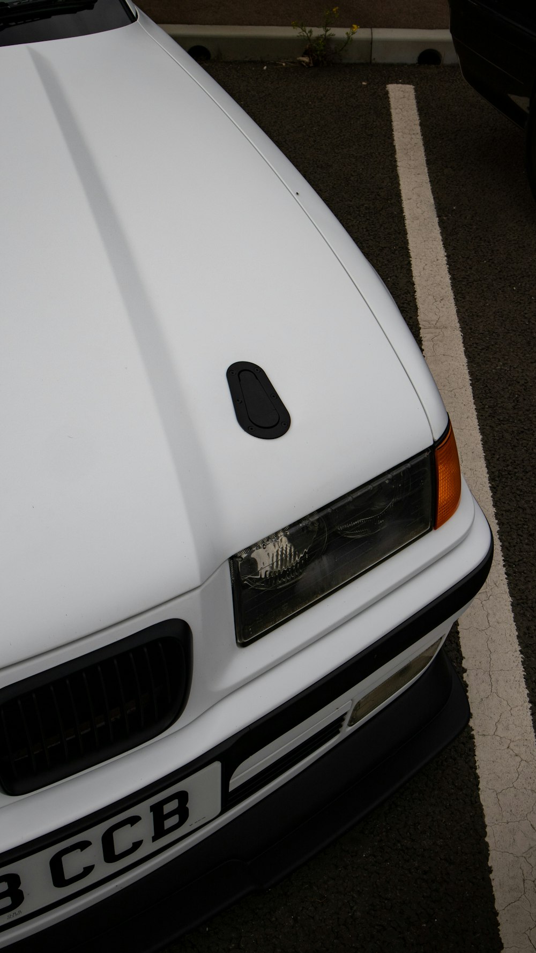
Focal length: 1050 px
Out of the fog light and the small weed plant, which one is the farther away?
A) the small weed plant
B) the fog light
=> A) the small weed plant
How wide does the small weed plant measure?
A) 0.21 m
B) 0.36 m
=> A) 0.21 m
Width across the black oval hood cover, please.
A) 0.47 m
B) 0.13 m
C) 0.24 m
D) 0.07 m
=> D) 0.07 m
the depth at the headlight lens?
A) 1.52 m
B) 6.03 m
C) 3.03 m
=> A) 1.52 m
